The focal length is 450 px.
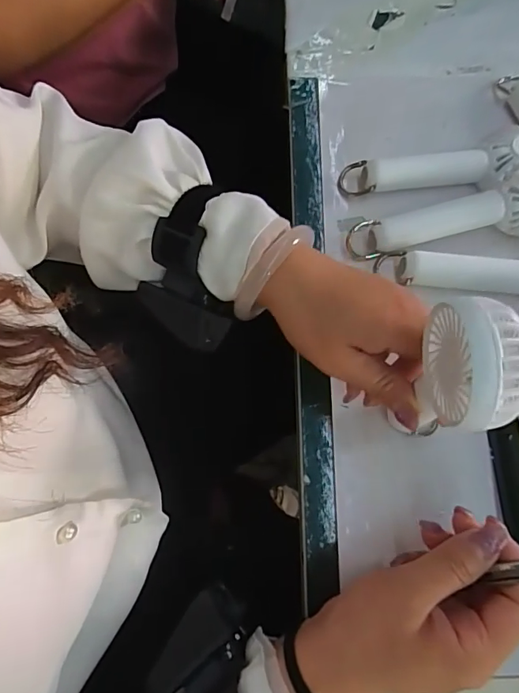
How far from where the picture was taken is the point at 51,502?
0.216 metres

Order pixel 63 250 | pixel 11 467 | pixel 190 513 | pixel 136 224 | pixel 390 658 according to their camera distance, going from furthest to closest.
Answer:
pixel 190 513 > pixel 63 250 > pixel 136 224 > pixel 390 658 > pixel 11 467

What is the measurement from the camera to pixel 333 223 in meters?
0.360

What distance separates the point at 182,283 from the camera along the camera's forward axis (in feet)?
0.989

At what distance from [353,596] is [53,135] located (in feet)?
1.058

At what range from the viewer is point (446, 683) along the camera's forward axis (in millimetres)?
217

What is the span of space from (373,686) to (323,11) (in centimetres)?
50.6

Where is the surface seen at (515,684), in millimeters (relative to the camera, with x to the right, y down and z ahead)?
(156, 204, 278)

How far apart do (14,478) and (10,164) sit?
186 mm

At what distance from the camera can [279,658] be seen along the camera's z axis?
0.815 feet

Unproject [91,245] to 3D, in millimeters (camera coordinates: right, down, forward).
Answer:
(-110, -67, 298)

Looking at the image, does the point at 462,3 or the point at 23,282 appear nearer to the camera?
the point at 23,282

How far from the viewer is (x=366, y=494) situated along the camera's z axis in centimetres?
30.8

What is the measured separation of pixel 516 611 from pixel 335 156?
1.078 feet

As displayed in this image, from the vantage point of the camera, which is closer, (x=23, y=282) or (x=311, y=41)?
(x=23, y=282)

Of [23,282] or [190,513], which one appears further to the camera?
[190,513]

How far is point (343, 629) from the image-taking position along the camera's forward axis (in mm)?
233

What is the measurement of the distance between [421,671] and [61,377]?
0.720 feet

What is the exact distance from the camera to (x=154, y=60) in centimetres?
50.7

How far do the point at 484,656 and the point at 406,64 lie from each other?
0.440 meters

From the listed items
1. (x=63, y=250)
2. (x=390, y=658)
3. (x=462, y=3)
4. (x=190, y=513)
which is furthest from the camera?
(x=190, y=513)

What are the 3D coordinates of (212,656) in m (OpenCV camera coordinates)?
(-0.027, 0.178, 0.265)

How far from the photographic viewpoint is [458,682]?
217mm
